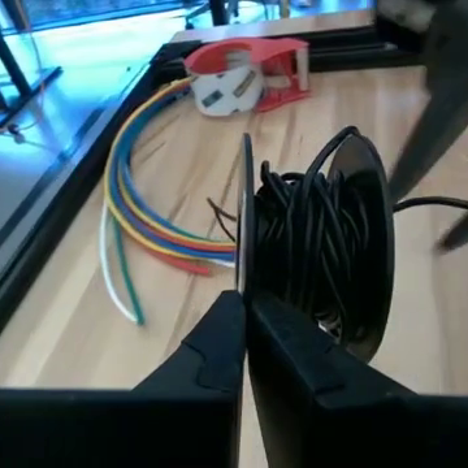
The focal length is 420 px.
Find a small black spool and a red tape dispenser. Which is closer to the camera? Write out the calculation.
Small black spool: at (355, 161), depth ≈ 11.6 cm
Red tape dispenser: at (248, 70), depth ≈ 44.5 cm
Comparison: 11.6 < 44.5
Closer to the camera: small black spool
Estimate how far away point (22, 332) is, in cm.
32.8
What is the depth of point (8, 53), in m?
2.577
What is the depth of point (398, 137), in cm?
38.9
